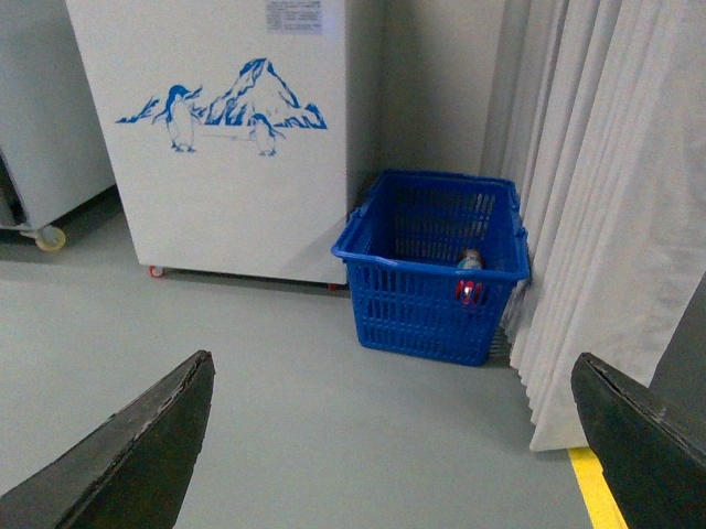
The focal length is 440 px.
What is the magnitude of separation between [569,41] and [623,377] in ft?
2.146

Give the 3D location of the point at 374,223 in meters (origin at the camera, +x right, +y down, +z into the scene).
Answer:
(0.044, -0.098, 0.924)

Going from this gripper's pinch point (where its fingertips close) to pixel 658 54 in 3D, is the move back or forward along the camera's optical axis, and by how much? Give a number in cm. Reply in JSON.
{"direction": "forward", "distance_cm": 30.1}

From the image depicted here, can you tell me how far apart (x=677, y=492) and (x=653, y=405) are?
1.4 cm

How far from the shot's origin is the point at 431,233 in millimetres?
1080

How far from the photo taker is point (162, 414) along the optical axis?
78mm

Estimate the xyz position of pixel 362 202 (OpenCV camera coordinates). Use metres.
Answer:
(0.021, -0.159, 1.036)

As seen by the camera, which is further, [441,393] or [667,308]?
[441,393]

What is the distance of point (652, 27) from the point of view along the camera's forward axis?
0.412 m

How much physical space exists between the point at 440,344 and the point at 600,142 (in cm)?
44.7

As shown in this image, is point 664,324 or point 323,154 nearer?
point 664,324

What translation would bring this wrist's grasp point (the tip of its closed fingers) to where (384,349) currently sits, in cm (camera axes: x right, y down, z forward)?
(5.3, 13.5, 76.2)

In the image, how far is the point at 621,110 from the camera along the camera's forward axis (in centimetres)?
46.3

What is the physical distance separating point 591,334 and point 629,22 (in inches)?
13.86

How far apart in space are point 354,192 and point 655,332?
1.975 ft

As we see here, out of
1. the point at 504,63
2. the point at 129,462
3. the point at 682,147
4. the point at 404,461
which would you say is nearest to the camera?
the point at 129,462

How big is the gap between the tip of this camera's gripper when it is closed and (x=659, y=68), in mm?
455

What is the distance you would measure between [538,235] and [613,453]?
687mm

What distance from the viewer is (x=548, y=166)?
68.2 centimetres

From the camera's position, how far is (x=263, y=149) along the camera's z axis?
2.749 feet

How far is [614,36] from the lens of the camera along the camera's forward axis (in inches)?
18.81

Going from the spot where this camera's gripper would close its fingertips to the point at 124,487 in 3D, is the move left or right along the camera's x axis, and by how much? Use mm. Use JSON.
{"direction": "left", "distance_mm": 44}

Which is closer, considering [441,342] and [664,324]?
[664,324]

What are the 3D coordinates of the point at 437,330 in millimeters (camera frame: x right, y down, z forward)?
(155, 111, 812)

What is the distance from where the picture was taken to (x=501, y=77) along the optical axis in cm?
105.3

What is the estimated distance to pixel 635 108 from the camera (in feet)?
1.428

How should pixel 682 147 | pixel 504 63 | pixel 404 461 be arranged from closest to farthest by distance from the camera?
1. pixel 682 147
2. pixel 404 461
3. pixel 504 63
